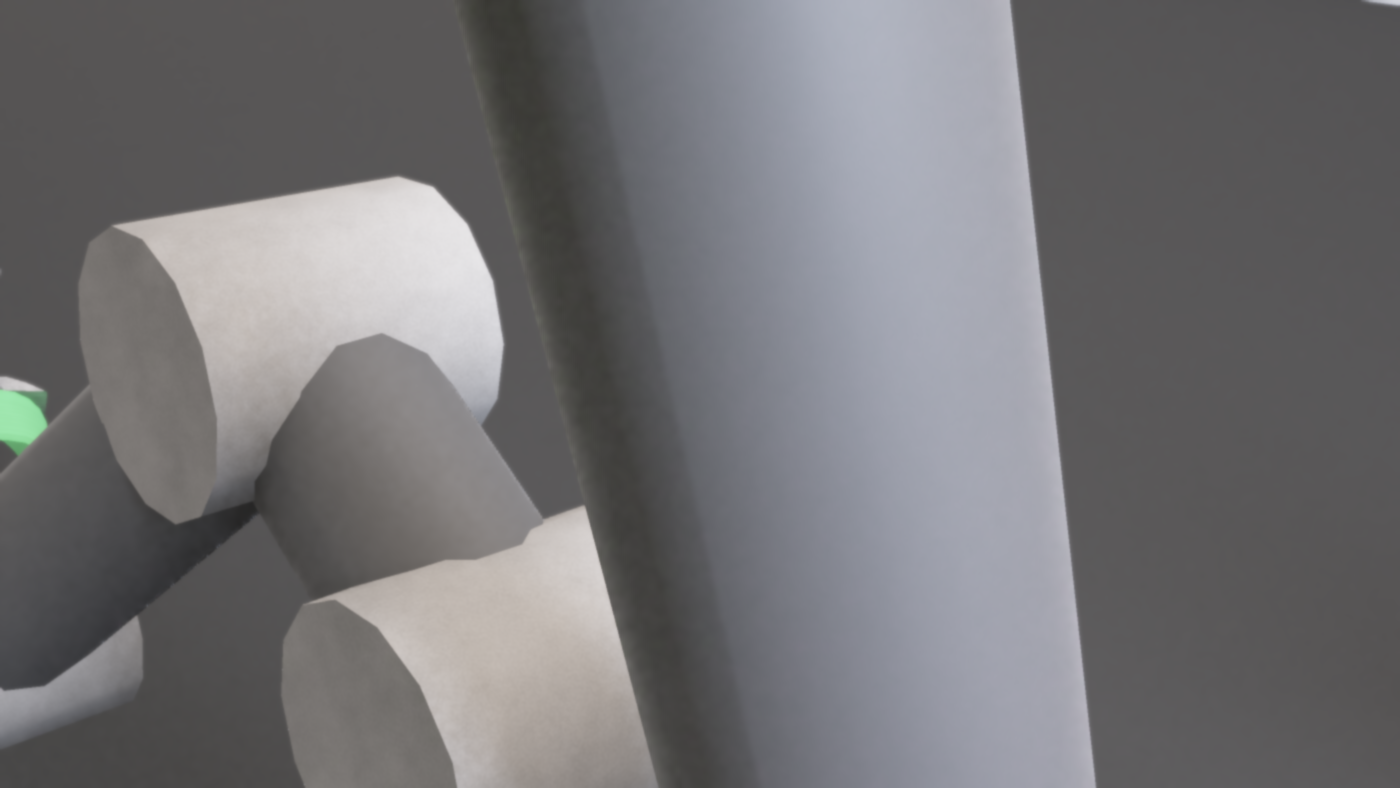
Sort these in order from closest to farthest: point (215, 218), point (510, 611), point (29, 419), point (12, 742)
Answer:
1. point (510, 611)
2. point (215, 218)
3. point (12, 742)
4. point (29, 419)

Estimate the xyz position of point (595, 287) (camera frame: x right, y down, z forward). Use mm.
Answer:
(-15, -15, 229)

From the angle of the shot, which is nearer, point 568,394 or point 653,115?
point 653,115

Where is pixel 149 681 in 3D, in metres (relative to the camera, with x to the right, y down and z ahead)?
(-0.270, 0.141, 0.794)

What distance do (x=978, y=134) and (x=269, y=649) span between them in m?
0.675

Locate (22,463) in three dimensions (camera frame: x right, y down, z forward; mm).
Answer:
(-218, 22, 520)

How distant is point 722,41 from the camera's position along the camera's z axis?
0.203 meters

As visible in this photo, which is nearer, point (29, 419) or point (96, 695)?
point (96, 695)

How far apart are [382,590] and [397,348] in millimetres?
82

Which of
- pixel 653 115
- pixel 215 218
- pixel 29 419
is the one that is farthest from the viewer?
pixel 29 419

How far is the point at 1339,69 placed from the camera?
8.685 feet

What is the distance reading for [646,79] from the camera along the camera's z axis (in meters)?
0.208

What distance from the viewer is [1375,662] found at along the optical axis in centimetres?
81.1

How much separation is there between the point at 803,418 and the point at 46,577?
37.2 centimetres

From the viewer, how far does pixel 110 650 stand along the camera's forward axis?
0.587m

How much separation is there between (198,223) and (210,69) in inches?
92.44

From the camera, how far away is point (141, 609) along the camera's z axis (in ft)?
1.819

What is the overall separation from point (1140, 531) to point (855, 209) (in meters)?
0.788

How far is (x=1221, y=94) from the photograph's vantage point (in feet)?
7.929

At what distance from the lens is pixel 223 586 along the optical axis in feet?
2.922

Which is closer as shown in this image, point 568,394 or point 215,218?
point 568,394

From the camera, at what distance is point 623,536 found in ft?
0.828

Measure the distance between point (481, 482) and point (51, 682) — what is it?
23.5 centimetres
